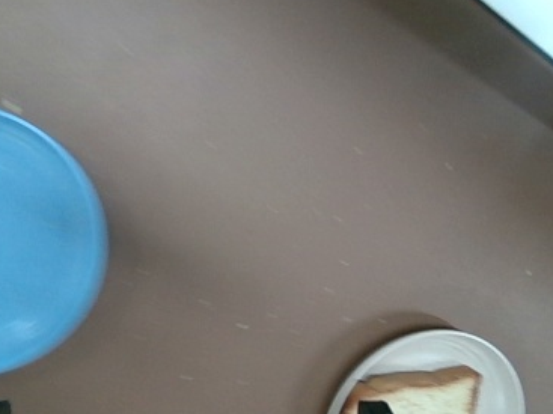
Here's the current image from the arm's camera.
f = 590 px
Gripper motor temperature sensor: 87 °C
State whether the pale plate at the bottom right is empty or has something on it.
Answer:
The plate has a piece of bread on it.
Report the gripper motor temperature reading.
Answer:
The gripper motor temperature reads 87 °C.
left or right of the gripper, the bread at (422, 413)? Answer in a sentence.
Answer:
It's right for the bread at (422, 413).
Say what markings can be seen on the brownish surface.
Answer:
Small, scattered pale flecks
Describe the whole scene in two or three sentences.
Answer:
A brownish-grey surface with small pale flecks fills most of the view. A round blue dish is cut off by the left edge, and a pale plate holding a piece of bread with a brown crust is cut off by the bottom edge near the right. A bright white area shows in the top right corner.
